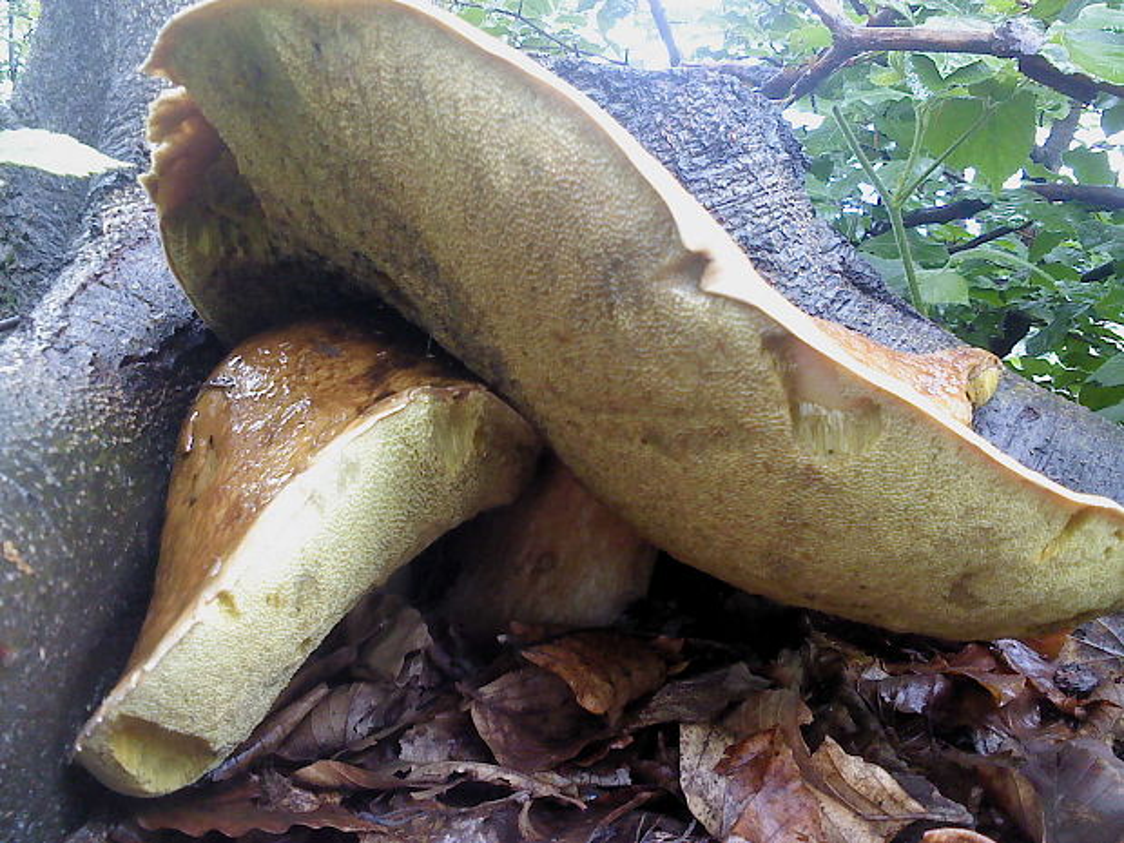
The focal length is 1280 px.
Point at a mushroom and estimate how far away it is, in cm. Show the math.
Position in the image: (290, 530)
Endpoints: (98, 776), (428, 356)
Apparent size = √((428 - 98)² + (776 - 356)²) = 534 px
True size ≈ 15.5 cm
Depth = focal length · true size / apparent size = 1280 · 15.5 / 534 = 37.2 cm
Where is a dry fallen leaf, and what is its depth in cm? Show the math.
Position in the image: (434, 776)
Endpoints: (296, 773), (568, 784)
Apparent size = √((568 - 296)² + (784 - 773)²) = 272 px
True size ≈ 8.5 cm
Depth = focal length · true size / apparent size = 1280 · 8.5 / 272 = 40.0 cm
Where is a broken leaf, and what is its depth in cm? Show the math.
Position in the image: (602, 668)
Endpoints: (523, 653), (664, 678)
Apparent size = √((664 - 523)² + (678 - 653)²) = 143 px
True size ≈ 4.9 cm
Depth = focal length · true size / apparent size = 1280 · 4.9 / 143 = 43.9 cm
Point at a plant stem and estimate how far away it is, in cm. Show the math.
Position in the image: (889, 211)
Endpoints: (836, 106), (927, 316)
Apparent size = √((927 - 836)² + (316 - 106)²) = 229 px
True size ≈ 11.2 cm
Depth = focal length · true size / apparent size = 1280 · 11.2 / 229 = 62.6 cm
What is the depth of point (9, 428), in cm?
38.0
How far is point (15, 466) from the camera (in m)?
0.375
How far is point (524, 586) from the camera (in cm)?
47.1
